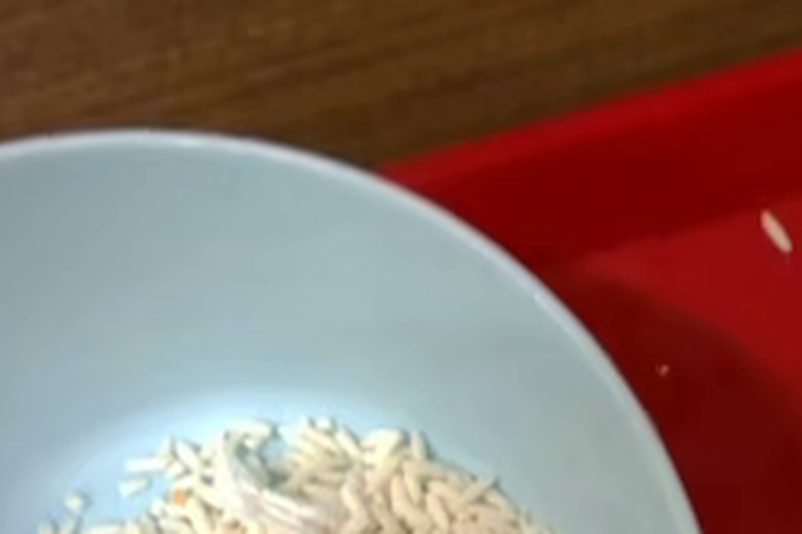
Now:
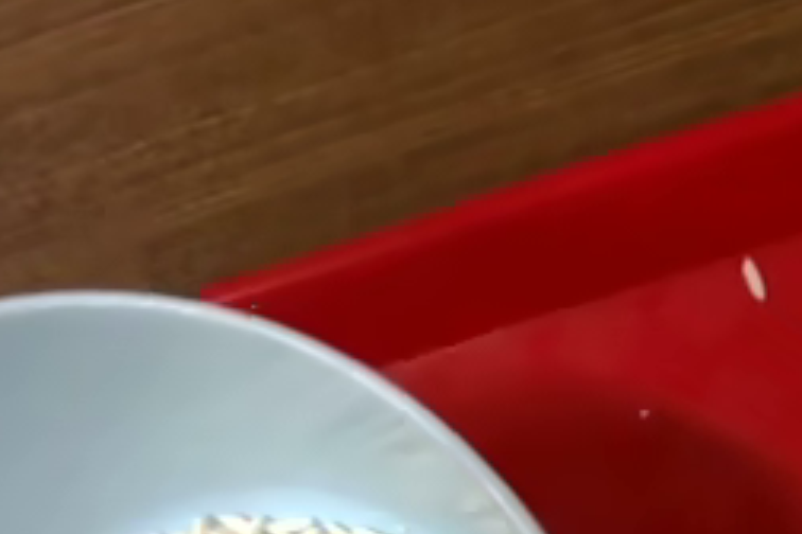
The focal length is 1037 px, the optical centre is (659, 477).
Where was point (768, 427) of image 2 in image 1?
[782, 384]
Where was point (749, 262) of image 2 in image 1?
[769, 215]
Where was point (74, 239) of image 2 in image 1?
hidden
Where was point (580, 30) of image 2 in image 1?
out of view
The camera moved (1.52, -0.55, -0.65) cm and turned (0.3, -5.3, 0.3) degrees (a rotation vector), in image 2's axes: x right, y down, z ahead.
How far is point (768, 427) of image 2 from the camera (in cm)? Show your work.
Match in image 1: (782, 384)
Lens distortion: small
Corrected for the turn = (782, 384) rotated by (-0.3, 5.3, -0.3) degrees = (880, 387)
Disparity in x = 880 - 768 = 112 px
Pixels from centre = 880 - 659 = 221 px
Depth = (focal length × move right - pixels from centre × move ahead) / disparity = (1037 × 1.52 - 221 × (-0.65)) / 112 = (1576.24 - (-143.65)) / 112 = 1719.89 / 112 = 15.4 cm
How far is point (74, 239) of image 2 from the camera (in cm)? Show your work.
Match in image 1: hidden, so can't triangulate
Depth by eye ≈ 17.8 cm
